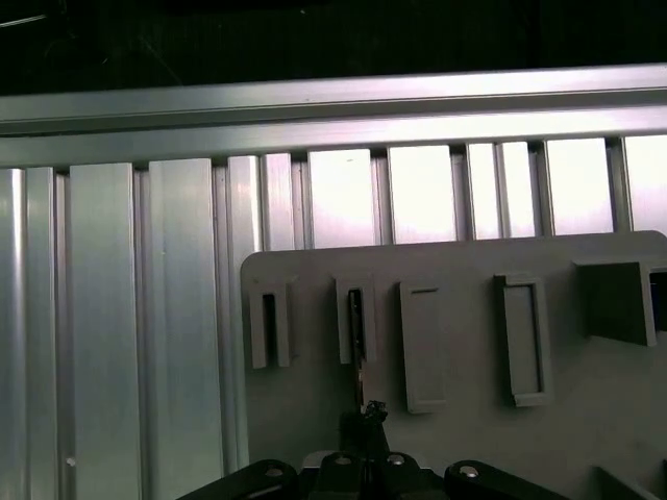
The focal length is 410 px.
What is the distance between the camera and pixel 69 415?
0.640 feet

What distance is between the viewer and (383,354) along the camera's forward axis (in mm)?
192

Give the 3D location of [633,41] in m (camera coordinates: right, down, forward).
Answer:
(0.733, -0.523, 0.999)

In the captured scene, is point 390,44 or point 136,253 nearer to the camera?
point 136,253

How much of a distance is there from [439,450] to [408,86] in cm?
17.6

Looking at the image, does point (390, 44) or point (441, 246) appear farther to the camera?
point (390, 44)

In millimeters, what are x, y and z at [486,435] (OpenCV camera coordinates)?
(71, 85, 191)

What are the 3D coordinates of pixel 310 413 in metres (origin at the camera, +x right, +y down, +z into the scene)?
(-0.011, 0.073, 0.190)

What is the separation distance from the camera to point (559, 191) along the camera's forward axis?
0.668 ft

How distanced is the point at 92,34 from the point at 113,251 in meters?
1.103

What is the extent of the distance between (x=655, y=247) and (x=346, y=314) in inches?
6.10

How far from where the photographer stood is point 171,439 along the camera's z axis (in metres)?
0.194

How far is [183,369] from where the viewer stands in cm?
19.6

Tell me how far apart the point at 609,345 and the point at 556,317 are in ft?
0.094

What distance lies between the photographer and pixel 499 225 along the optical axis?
0.202 meters

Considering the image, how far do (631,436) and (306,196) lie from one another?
19.1 cm

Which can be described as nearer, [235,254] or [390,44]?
[235,254]

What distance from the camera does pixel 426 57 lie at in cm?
100.9

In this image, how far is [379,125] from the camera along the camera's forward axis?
205mm

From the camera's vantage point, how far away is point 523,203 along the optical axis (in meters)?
0.203

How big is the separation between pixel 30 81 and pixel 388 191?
1.190 m
